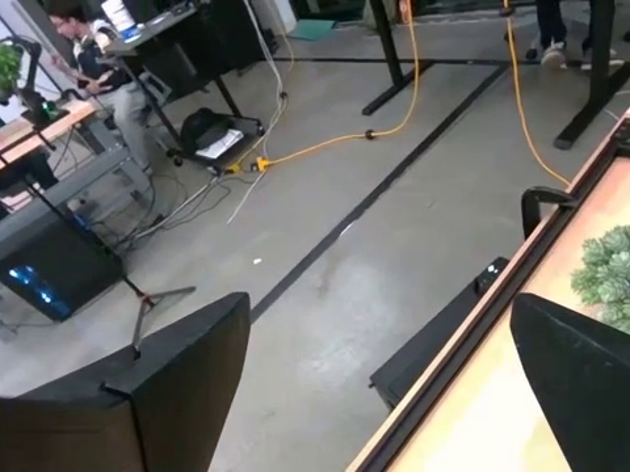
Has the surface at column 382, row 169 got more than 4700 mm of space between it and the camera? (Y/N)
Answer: N.
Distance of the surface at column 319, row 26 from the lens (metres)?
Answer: It's 4.706 m away.
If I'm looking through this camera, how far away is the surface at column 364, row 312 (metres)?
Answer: Roughly 1.726 m from the viewpoint.
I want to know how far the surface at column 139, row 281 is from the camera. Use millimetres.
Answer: It's about 2484 mm away.
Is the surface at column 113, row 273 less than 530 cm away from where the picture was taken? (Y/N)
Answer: Y.
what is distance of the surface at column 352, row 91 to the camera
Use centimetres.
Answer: Roughly 332.1 cm from the viewpoint.
